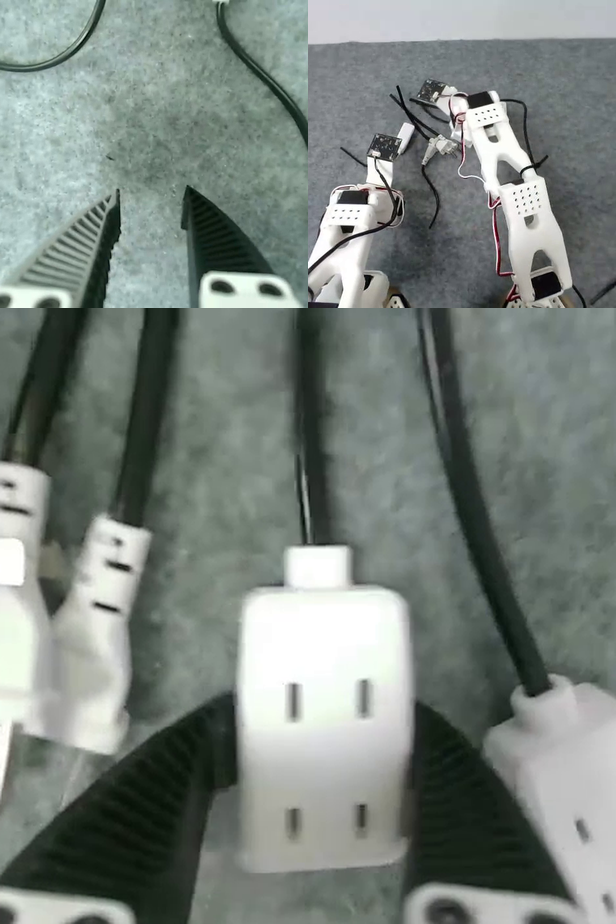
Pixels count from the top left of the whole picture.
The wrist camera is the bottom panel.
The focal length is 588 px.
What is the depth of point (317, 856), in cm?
10.8
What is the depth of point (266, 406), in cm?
10.3
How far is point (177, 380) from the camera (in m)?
0.10
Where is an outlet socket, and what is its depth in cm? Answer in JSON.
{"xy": [323, 648], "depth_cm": 10.2}
